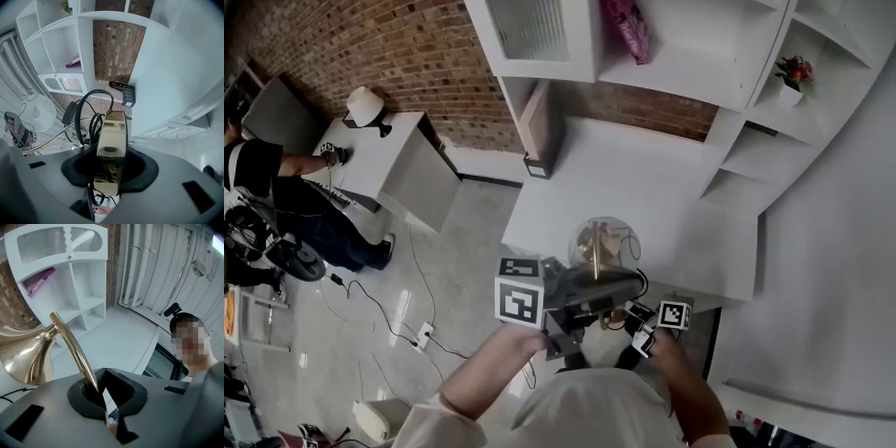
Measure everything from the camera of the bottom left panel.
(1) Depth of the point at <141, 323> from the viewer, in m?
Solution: 1.264 meters
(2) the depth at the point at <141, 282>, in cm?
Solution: 81.8 centimeters
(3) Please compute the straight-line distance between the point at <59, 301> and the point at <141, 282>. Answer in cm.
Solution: 114.7 centimeters
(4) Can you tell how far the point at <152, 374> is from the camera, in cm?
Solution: 93.5 centimeters
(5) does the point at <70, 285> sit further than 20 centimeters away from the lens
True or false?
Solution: true
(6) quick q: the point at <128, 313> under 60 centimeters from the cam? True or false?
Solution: false
